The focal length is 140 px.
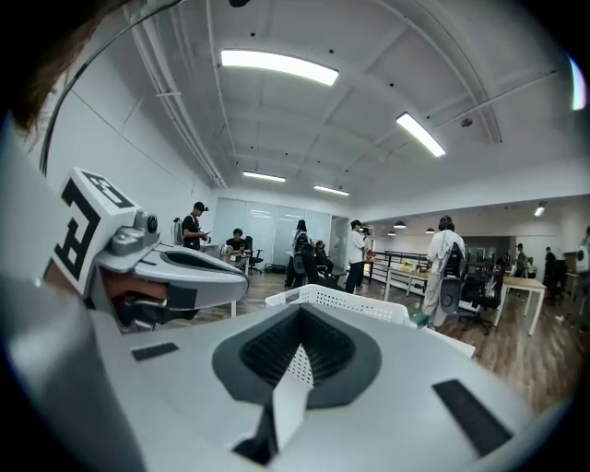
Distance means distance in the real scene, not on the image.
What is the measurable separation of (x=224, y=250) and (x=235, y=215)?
2.922 m

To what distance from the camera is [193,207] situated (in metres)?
3.452

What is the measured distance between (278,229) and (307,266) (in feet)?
11.328

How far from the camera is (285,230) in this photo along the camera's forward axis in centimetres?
531.3

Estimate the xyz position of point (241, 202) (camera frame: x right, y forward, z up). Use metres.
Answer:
(-2.191, 5.036, 1.197)

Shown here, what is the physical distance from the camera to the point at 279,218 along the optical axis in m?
5.317

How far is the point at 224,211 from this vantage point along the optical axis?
485.4 cm

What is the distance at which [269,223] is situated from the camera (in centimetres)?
520.0

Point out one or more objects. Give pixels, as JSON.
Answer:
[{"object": "basket", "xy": [343, 300]}]

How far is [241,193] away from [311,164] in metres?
2.812

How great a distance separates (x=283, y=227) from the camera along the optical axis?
5308 mm

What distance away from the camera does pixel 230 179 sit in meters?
4.992

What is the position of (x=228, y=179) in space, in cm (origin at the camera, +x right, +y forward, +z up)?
(-277.4, 496.2, 214.9)

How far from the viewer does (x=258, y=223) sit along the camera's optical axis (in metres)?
5.103
